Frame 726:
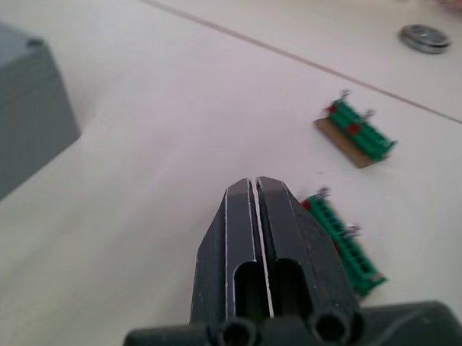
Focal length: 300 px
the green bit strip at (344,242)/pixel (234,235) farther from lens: The green bit strip at (344,242)
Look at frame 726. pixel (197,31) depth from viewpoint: 24cm
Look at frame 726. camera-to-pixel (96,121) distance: 16cm
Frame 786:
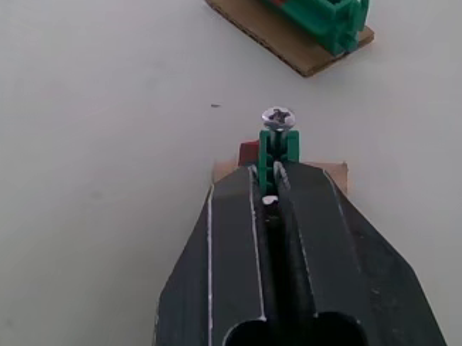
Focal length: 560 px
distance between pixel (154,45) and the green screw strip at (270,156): 5cm
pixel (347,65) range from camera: 14cm
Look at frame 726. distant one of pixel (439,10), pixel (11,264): Pixel (439,10)
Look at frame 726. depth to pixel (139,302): 11cm
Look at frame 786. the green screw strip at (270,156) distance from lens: 11cm
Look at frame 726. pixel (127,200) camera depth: 14cm
